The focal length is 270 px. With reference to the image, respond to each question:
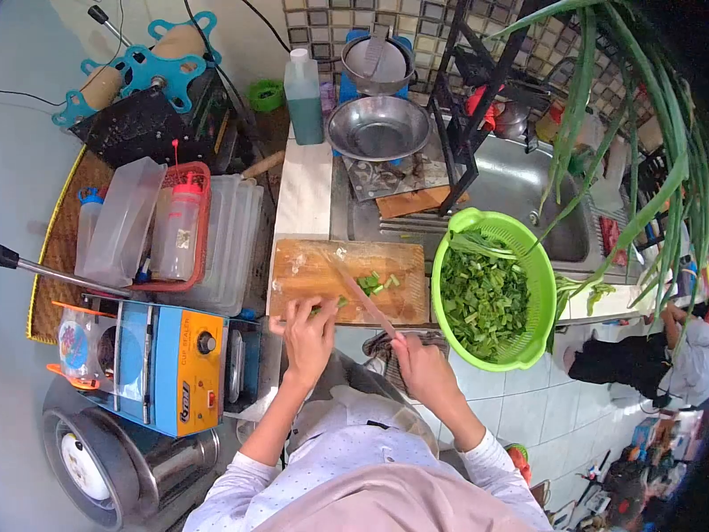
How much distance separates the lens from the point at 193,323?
0.35 meters

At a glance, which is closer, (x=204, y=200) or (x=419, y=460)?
(x=419, y=460)

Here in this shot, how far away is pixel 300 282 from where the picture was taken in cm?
42.6

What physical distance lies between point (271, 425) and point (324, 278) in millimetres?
241

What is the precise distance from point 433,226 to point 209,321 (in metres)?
0.47

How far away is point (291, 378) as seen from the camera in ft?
1.17

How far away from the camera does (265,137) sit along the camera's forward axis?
2.148ft

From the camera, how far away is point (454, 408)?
0.30m

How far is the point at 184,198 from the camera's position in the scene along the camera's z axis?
422 millimetres

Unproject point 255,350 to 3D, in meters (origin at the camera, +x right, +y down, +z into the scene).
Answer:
(-0.231, 0.202, 0.594)

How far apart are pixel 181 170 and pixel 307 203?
272 mm

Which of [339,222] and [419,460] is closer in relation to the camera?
[419,460]

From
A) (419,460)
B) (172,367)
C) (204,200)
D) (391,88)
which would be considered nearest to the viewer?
(419,460)

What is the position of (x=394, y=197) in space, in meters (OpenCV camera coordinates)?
(0.084, -0.138, 0.541)

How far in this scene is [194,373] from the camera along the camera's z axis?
0.34 metres

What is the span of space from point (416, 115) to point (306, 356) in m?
0.45

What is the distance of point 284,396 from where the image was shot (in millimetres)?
348

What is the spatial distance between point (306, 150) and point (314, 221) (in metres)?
0.18

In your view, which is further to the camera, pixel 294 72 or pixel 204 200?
pixel 204 200

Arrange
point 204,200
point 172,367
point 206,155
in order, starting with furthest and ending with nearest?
point 206,155
point 204,200
point 172,367

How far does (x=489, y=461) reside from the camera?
270mm

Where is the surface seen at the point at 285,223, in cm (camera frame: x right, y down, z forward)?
(-13.2, -8.4, 51.5)

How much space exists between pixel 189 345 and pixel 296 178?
0.39m
